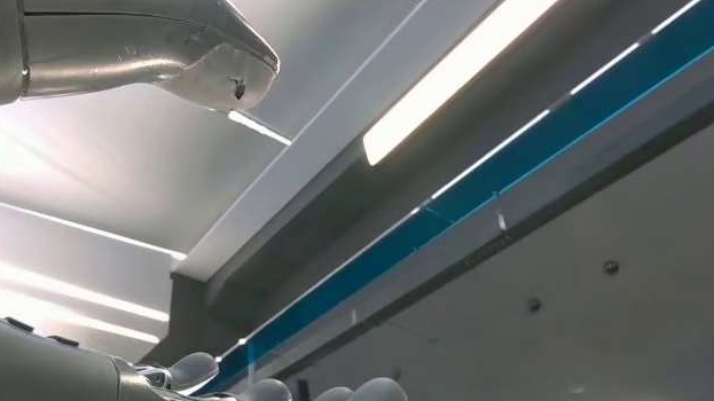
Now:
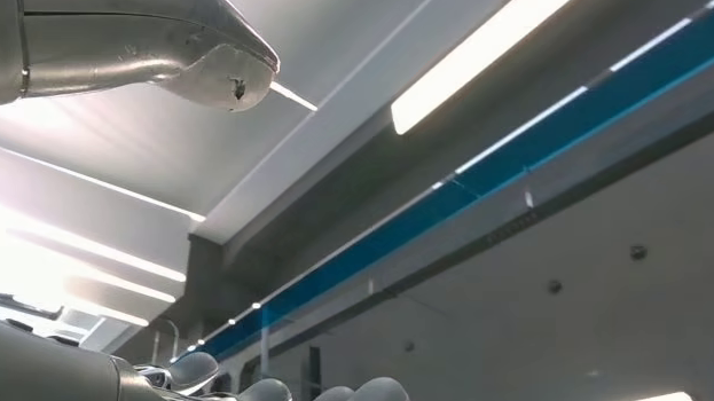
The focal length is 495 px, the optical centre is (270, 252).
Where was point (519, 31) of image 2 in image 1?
[479, 63]
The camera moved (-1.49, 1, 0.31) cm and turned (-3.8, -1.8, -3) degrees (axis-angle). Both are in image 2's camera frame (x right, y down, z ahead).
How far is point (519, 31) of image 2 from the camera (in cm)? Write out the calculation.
Same point in image 1: (479, 63)
Lens distortion: small
With the camera's turn undone = (479, 63) rotated by (3.8, 1.8, 3) degrees = (515, 34)
Shift in x = 515 - 519 = -4 px, too small to triangulate
Estimated depth ~ 156.2 cm
